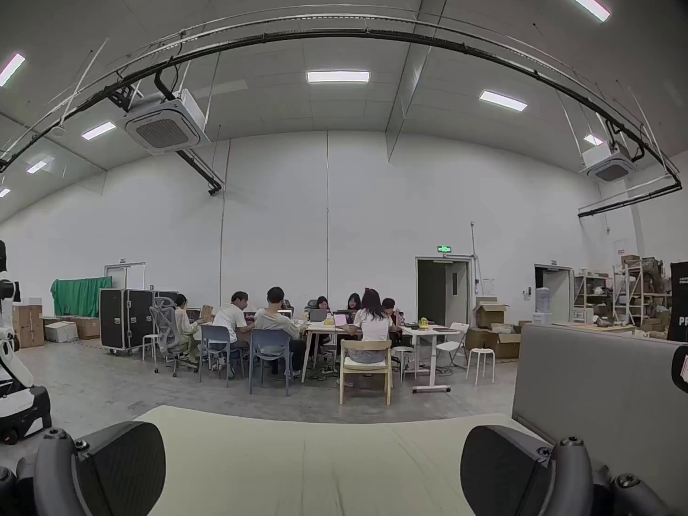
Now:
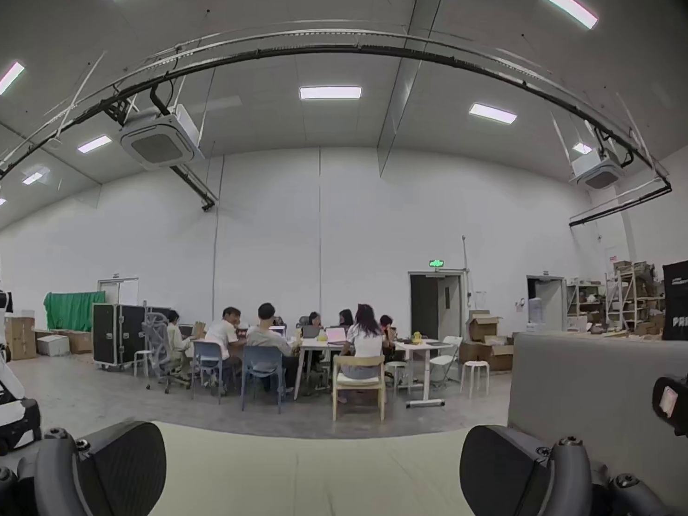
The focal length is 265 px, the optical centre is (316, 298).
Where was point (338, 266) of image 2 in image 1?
[346, 250]
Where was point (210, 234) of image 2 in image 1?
[217, 218]
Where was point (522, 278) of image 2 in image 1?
[530, 267]
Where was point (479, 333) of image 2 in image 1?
[486, 320]
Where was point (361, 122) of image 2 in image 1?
[369, 106]
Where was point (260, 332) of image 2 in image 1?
[268, 315]
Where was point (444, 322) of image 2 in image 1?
[451, 308]
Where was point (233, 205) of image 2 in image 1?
[240, 188]
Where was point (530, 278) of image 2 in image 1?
[538, 267]
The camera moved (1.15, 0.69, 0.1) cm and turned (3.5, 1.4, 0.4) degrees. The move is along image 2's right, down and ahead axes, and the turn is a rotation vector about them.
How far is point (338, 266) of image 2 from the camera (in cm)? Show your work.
Same point in image 1: (346, 250)
Lens distortion: small
Without the rotation = (346, 250) rotated by (-3.5, -1.4, -0.4) degrees = (339, 266)
Shift in x = 339 - 338 = 1 px, too small to triangulate
Depth ≈ 612.0 cm
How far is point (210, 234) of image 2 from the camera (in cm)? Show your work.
Same point in image 1: (217, 218)
Lens distortion: too large to triangulate
Depth ≈ 628.3 cm
